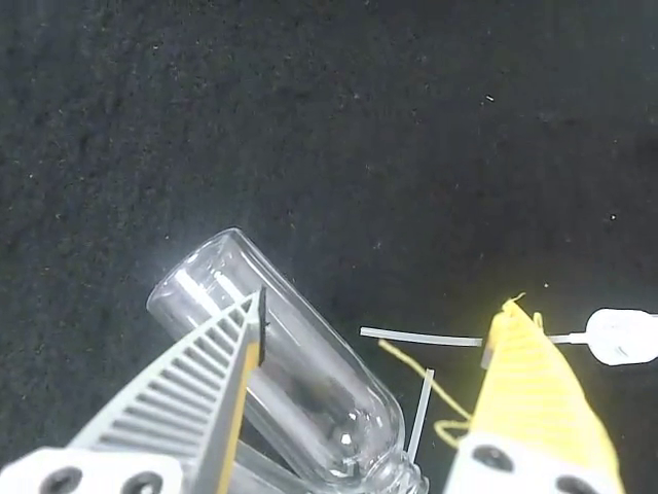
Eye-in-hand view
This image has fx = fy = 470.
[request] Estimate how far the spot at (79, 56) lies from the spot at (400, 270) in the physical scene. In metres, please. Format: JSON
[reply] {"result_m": 0.17}
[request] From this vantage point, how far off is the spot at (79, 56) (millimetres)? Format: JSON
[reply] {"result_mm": 213}
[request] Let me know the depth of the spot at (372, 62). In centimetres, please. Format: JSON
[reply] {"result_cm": 23}
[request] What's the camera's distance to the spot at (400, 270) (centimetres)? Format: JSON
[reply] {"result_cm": 20}
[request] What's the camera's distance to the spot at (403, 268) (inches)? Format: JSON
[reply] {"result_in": 8}
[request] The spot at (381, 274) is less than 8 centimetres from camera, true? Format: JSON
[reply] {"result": false}
